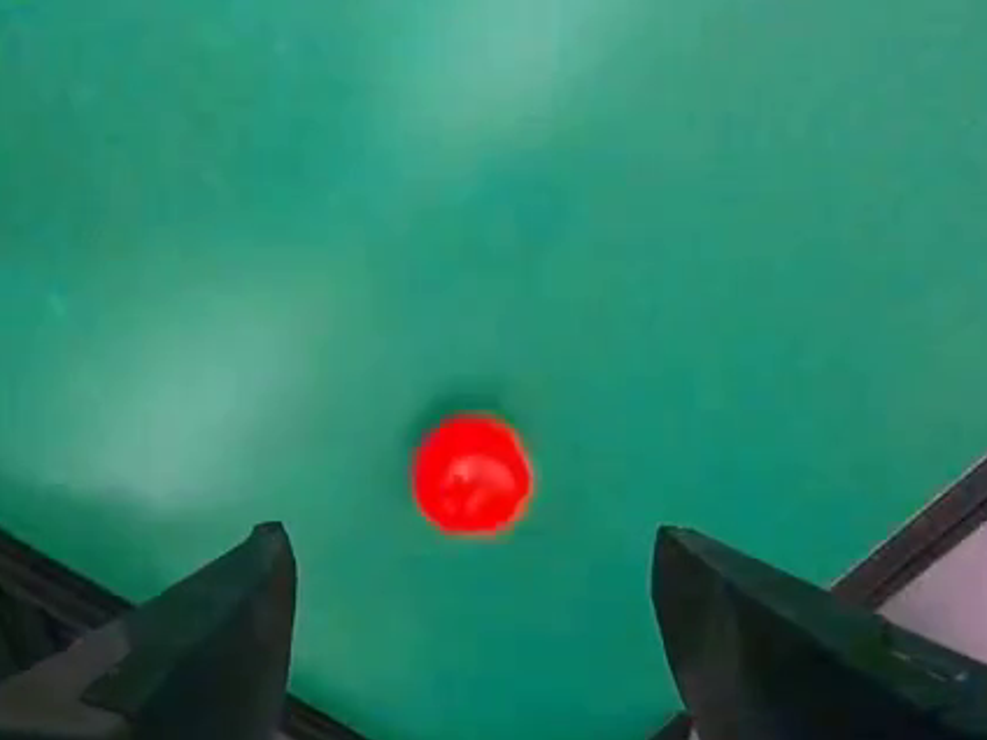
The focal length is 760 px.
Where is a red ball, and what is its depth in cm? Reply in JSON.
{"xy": [473, 468], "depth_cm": 19.9}
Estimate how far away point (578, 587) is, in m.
0.25
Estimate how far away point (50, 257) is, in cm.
19.4
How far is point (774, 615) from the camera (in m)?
0.08
